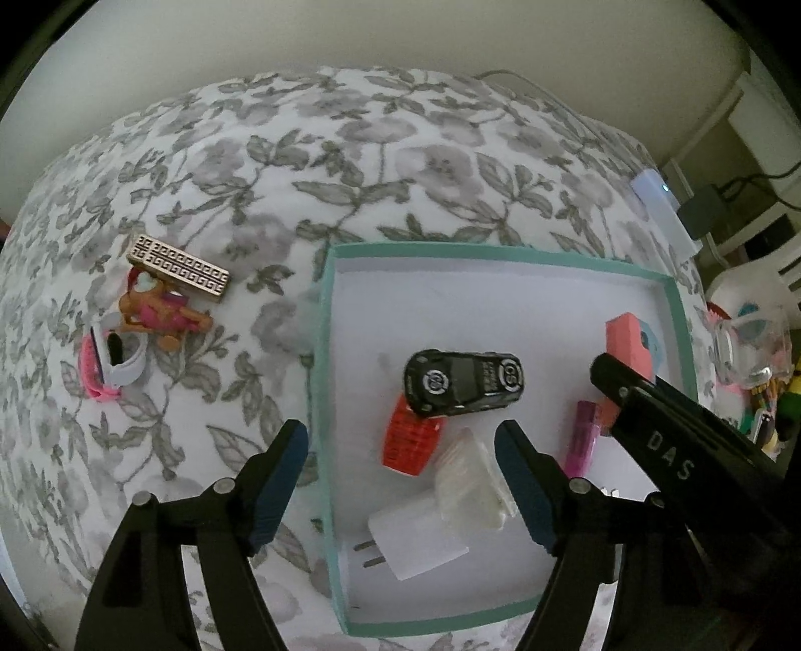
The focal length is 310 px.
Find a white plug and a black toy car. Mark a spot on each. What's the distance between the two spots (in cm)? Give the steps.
White plug: pixel (418, 541), depth ≈ 13.3 cm
Black toy car: pixel (463, 383), depth ≈ 14.5 cm
Gap in the image plane ≈ 8.3 cm
Depth gap = 14.5 − 13.3 = 1.2 cm
Distance = √(gap in the image plane² + depth gap²) = √(8.3² + 1.2²) = 8.4 cm
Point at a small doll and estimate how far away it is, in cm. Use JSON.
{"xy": [160, 315], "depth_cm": 15.1}
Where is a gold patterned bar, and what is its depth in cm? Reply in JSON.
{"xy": [178, 268], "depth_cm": 16.0}
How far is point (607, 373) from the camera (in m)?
0.13
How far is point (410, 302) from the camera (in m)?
0.19
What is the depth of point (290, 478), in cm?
8.9
